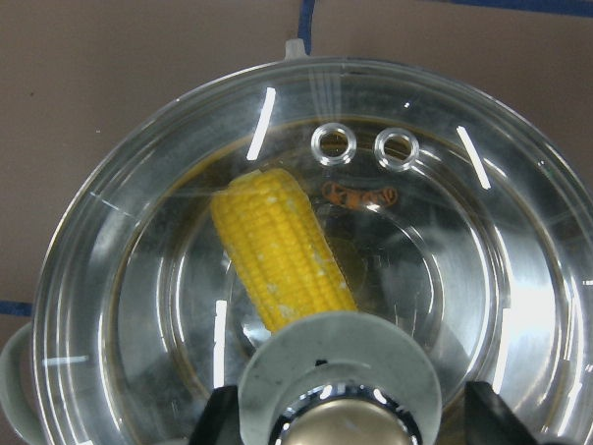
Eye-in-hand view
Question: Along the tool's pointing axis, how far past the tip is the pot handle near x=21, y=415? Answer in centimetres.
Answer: 4.2 cm.

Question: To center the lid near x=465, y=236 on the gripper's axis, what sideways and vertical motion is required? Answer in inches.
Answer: Right: 2.8 in, up: 1.8 in.

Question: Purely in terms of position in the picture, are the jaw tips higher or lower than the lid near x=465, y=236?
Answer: Lower.

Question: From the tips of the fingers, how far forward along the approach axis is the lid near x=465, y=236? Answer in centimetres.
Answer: 10.3 cm.

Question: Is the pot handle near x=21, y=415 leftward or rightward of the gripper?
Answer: Left.

